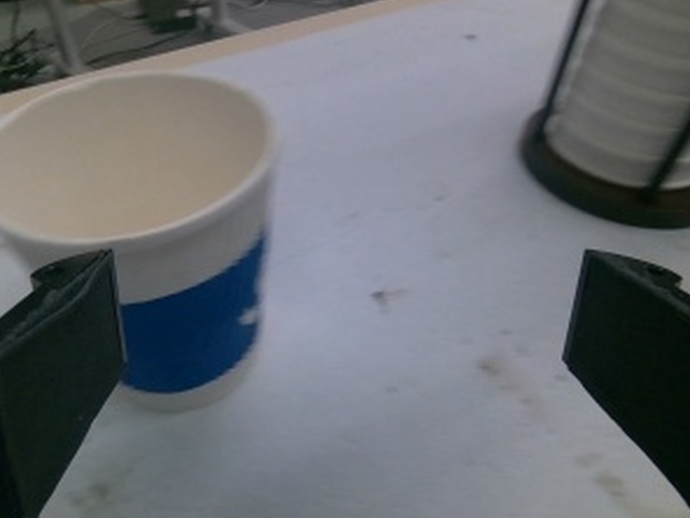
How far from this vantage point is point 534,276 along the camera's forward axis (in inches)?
9.09

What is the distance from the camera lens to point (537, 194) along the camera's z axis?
27.3 cm

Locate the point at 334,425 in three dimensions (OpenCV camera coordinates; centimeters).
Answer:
(-0.4, 5.8, 17.4)

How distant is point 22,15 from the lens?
2.054 metres

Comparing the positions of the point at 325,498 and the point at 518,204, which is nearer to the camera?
the point at 325,498

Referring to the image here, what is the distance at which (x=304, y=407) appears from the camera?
0.179 meters

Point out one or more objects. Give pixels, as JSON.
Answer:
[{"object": "cup", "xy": [141, 236]}]

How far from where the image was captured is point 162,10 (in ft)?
6.469

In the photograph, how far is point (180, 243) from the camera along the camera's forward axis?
4.65 inches

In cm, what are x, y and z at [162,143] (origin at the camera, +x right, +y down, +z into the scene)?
(-6.0, -3.8, 16.1)

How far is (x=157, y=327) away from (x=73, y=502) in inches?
2.63

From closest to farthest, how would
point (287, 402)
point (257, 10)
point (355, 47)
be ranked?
point (287, 402), point (355, 47), point (257, 10)

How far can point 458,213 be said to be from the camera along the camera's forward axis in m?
0.259

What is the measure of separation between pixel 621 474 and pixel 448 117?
222 millimetres

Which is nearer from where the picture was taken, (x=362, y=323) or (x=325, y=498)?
(x=325, y=498)

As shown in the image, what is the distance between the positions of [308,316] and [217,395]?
4.9 cm

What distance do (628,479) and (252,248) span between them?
141mm

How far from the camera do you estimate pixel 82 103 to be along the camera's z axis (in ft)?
0.495
